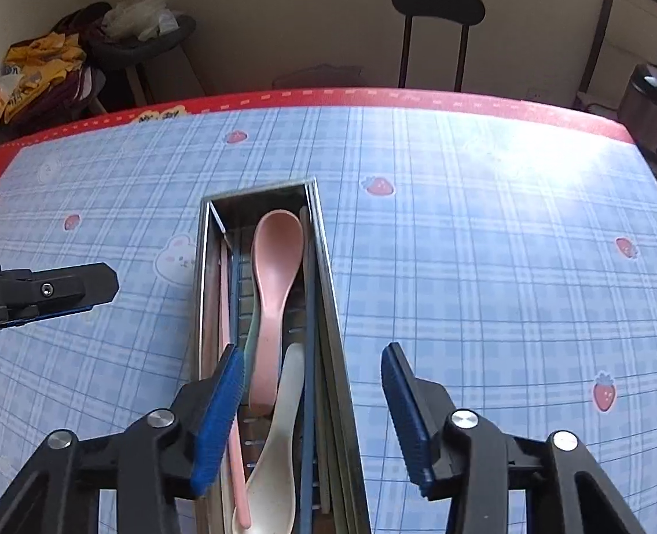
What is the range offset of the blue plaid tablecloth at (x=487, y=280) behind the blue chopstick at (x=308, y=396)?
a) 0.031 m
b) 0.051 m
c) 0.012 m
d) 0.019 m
b
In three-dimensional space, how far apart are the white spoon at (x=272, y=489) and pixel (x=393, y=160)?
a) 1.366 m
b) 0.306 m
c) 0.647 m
b
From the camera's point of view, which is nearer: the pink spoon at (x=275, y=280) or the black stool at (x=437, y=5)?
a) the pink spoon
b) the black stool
a
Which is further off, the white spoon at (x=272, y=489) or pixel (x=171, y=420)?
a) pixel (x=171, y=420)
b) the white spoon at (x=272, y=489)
b
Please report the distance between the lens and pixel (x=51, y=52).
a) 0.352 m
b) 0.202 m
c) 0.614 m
c
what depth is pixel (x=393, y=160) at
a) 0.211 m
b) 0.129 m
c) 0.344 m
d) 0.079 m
c
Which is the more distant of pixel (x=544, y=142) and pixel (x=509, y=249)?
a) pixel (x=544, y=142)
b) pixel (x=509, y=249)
a
